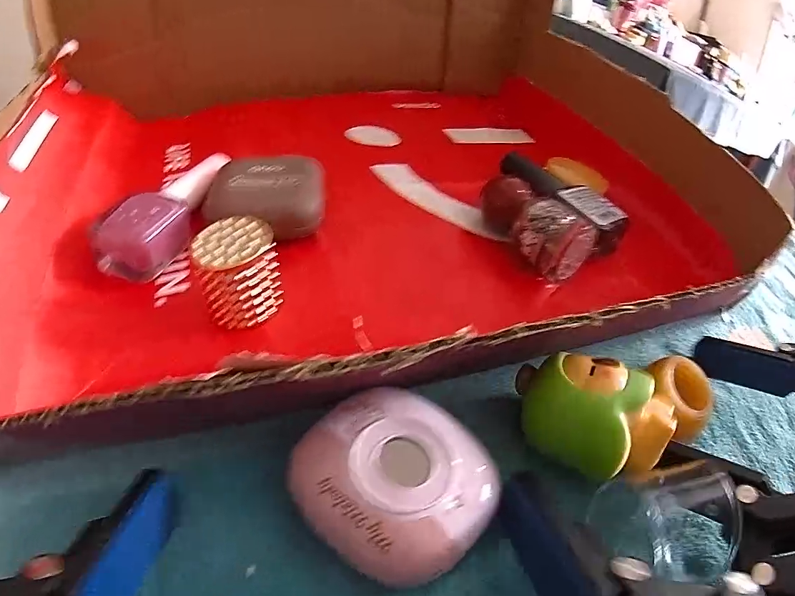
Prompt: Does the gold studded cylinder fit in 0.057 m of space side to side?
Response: Yes

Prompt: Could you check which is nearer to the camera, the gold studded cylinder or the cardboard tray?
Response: The gold studded cylinder

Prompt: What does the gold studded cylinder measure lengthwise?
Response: 0.038 m

